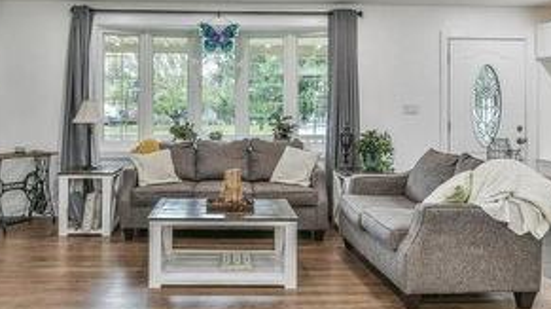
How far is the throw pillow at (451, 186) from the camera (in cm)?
305.9
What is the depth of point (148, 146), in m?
5.04
